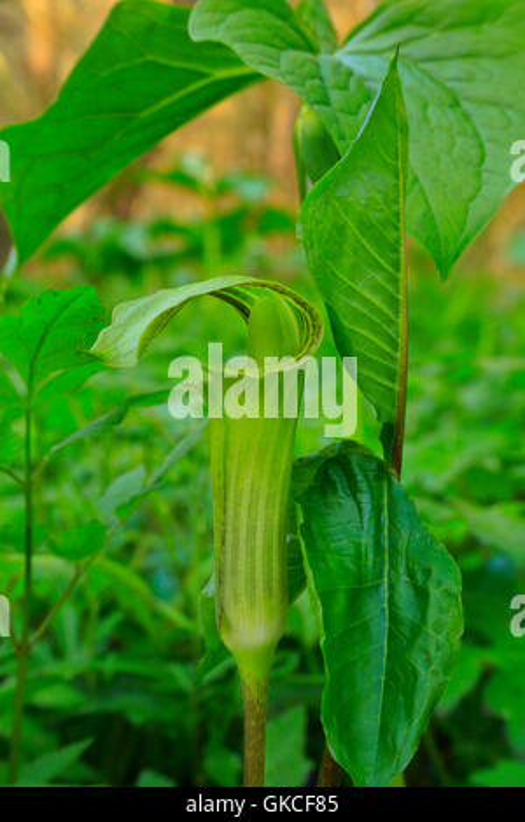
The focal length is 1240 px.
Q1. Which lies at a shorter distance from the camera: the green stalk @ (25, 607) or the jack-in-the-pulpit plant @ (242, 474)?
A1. jack-in-the-pulpit plant

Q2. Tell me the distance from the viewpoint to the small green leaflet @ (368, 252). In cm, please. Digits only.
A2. 27.2

